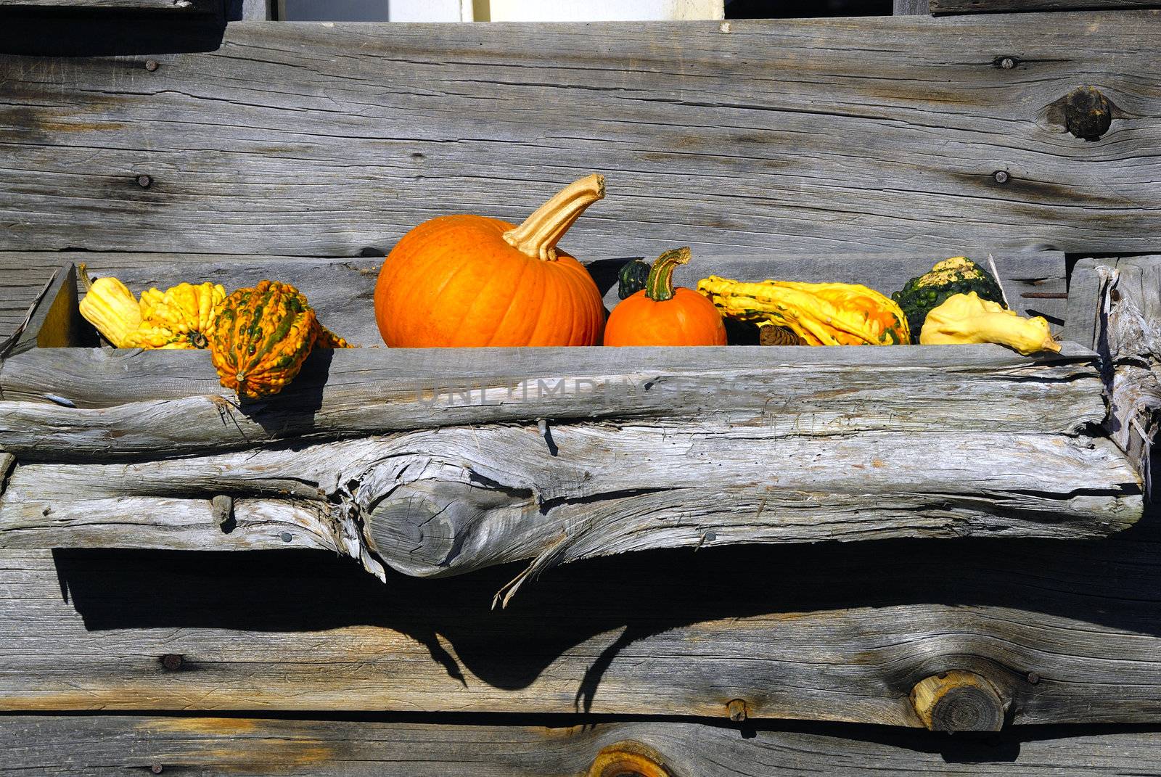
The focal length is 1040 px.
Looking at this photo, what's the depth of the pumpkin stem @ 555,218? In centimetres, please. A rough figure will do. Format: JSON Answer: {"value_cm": 99}
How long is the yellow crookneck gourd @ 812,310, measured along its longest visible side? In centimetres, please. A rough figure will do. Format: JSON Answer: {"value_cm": 20}
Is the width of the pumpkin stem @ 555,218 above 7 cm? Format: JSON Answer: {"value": false}
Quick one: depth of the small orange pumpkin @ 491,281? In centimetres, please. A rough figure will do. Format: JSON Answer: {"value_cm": 95}
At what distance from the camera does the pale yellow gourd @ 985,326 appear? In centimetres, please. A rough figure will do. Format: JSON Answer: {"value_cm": 88}
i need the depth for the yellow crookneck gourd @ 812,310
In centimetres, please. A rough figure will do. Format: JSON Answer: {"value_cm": 100}
